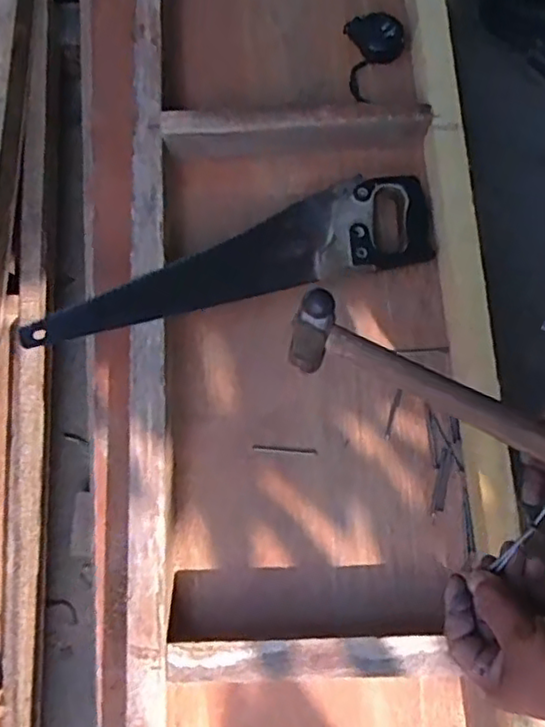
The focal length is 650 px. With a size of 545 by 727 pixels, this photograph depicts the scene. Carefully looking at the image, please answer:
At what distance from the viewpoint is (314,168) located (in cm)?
82.9

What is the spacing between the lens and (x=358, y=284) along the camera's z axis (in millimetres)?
785

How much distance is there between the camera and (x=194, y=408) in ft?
2.489

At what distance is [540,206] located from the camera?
4.132 feet

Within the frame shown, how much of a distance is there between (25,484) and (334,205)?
2.077 ft

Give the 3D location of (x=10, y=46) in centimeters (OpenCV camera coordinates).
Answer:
(-42.8, -51.8, 108.4)

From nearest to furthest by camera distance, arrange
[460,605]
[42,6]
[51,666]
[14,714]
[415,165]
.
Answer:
[460,605] < [415,165] < [14,714] < [51,666] < [42,6]

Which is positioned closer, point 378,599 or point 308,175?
point 378,599

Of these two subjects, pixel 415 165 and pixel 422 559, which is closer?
pixel 422 559

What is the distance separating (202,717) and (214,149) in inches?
25.39

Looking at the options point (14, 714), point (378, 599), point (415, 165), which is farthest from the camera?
point (14, 714)

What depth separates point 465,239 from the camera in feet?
2.532

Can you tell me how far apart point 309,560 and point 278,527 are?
4.9cm

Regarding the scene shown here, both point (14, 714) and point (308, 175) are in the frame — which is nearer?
point (308, 175)

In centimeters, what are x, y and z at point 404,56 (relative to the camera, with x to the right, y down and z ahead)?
(17.3, -40.2, 86.4)

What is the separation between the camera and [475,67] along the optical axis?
1.275m

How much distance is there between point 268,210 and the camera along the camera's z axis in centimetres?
85.0

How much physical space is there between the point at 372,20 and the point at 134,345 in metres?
0.539

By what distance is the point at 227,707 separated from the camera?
669mm

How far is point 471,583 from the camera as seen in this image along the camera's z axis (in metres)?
0.469

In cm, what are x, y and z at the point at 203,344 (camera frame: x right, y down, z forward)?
(-8.3, -2.3, 78.4)

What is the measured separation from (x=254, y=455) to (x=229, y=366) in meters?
0.113

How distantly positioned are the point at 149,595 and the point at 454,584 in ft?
1.037
